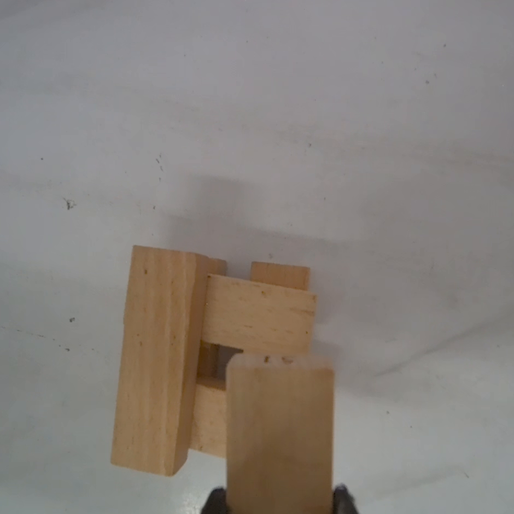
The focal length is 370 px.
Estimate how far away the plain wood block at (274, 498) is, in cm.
8.4
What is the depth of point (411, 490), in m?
0.16
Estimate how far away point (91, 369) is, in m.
0.18
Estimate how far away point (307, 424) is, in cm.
8.2
